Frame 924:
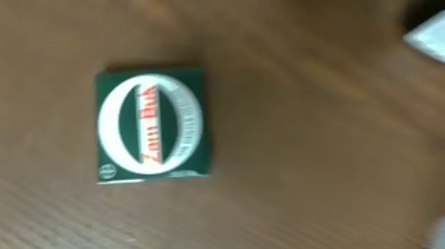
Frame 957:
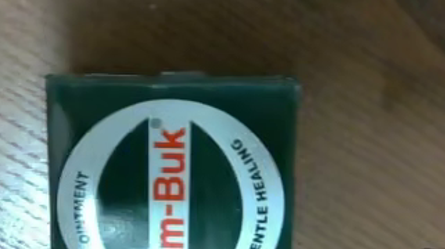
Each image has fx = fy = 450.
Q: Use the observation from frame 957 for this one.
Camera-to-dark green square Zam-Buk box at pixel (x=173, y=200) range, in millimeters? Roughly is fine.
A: The depth is 111 millimetres.
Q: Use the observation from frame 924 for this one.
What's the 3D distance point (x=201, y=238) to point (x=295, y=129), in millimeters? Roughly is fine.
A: Best guess: 89 millimetres.
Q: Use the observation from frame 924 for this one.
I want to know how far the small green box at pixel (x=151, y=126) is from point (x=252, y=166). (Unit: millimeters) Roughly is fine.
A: It comes to 70 millimetres.
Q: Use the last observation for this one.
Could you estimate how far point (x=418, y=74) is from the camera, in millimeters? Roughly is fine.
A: Its depth is about 138 millimetres.
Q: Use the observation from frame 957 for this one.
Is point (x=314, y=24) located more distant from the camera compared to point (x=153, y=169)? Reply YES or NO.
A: YES
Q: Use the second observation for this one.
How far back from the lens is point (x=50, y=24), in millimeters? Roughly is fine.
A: Roughly 125 millimetres.
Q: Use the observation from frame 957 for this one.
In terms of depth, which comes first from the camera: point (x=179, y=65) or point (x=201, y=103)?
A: Point (x=201, y=103), it seems.
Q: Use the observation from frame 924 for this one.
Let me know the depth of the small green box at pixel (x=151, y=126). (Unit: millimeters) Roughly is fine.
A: Approximately 252 millimetres.
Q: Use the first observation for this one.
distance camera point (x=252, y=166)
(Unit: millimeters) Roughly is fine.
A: 282 millimetres, roughly.
